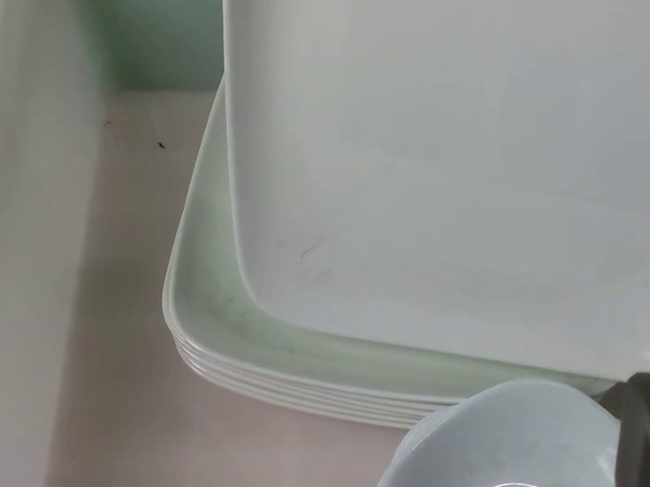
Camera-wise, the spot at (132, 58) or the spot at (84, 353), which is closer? spot at (84, 353)
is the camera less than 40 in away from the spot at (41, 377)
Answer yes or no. yes
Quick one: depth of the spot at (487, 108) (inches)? 12.8
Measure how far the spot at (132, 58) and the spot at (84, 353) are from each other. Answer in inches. 7.6
